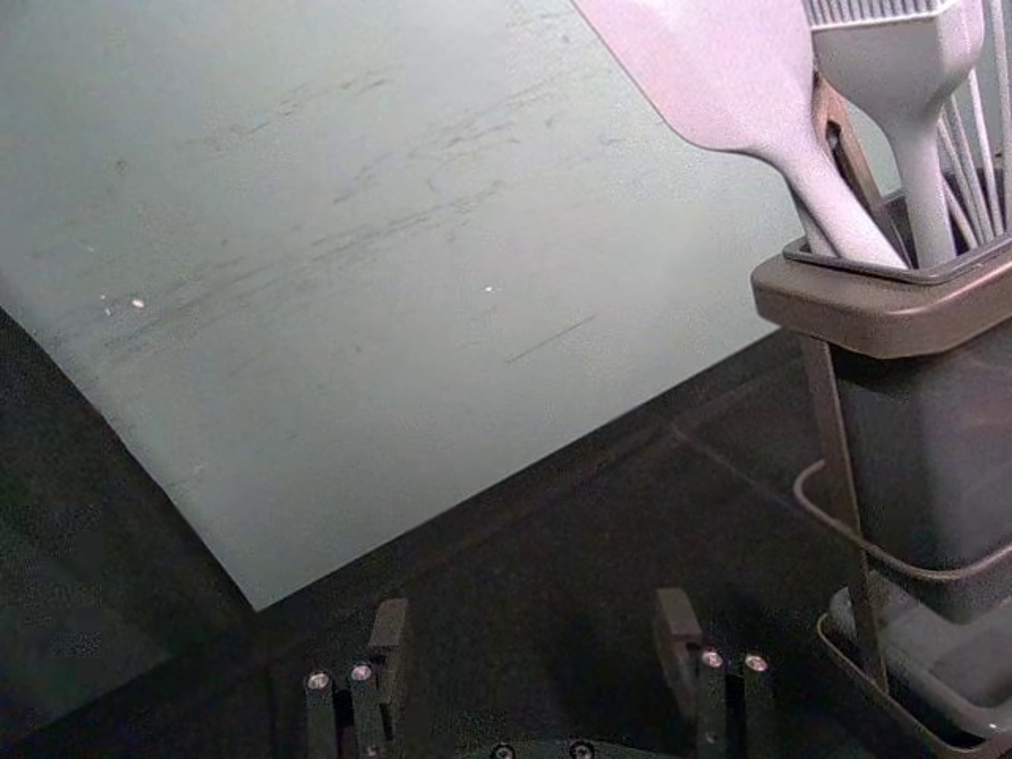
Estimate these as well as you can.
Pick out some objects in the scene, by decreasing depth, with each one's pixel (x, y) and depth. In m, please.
white whisk: [979, 206], 0.155 m
black utensil holder: [910, 373], 0.147 m
brown utensil: [830, 114], 0.147 m
pink spatula: [725, 75], 0.137 m

